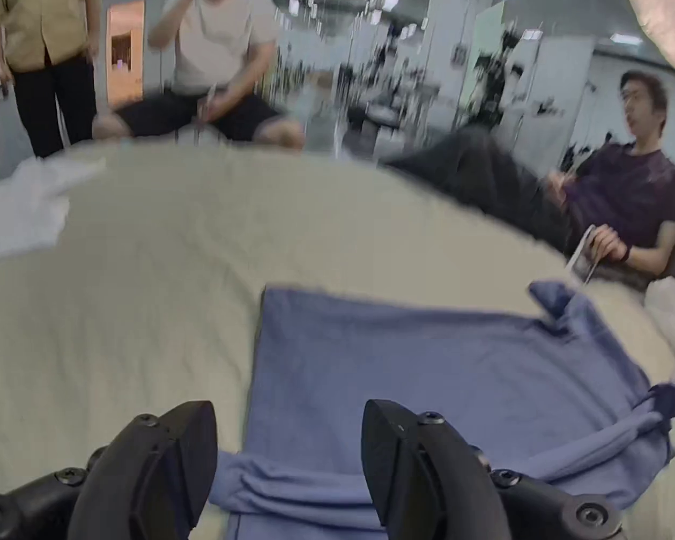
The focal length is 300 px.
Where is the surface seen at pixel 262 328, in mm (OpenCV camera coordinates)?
(-76, 61, 302)

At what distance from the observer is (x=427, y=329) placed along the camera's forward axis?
1.173 feet

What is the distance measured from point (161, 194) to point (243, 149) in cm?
37.4

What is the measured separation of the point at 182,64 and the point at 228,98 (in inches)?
10.35

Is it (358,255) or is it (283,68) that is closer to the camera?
(358,255)

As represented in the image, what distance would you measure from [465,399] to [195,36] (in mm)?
1332

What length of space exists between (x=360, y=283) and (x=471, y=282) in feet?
0.640

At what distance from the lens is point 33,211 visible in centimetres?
37.5

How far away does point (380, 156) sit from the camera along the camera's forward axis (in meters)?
3.025

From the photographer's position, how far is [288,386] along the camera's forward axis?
10.14 inches

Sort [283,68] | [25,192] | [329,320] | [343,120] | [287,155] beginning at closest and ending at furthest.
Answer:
[329,320] < [25,192] < [287,155] < [343,120] < [283,68]

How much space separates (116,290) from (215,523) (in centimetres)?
27.7

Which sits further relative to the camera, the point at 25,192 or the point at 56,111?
the point at 56,111

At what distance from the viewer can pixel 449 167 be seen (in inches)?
28.03

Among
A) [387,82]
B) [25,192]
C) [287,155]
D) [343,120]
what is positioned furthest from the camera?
[343,120]

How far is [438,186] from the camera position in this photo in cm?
75.3

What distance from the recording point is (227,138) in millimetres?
1068

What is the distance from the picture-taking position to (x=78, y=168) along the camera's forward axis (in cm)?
56.8

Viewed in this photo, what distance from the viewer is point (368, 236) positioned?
1.670 ft

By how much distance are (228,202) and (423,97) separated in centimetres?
400.6

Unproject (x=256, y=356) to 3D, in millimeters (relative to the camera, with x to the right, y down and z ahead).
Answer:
(-76, 83, 275)

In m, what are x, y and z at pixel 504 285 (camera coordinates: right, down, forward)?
(0.290, 0.025, 0.482)

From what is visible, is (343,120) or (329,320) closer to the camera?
(329,320)
